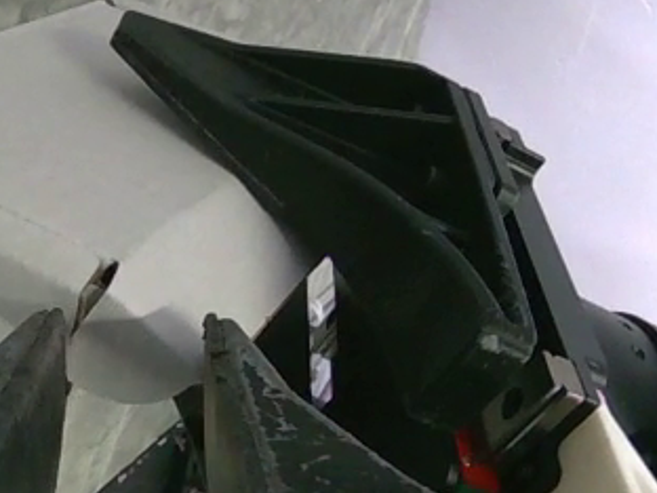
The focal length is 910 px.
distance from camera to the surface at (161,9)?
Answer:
30.4 centimetres.
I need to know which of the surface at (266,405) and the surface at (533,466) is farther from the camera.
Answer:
The surface at (533,466).
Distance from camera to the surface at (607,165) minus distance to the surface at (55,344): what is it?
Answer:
60.8 centimetres.
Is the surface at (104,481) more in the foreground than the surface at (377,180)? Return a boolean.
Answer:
False
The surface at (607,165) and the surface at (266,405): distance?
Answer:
67.6 centimetres.
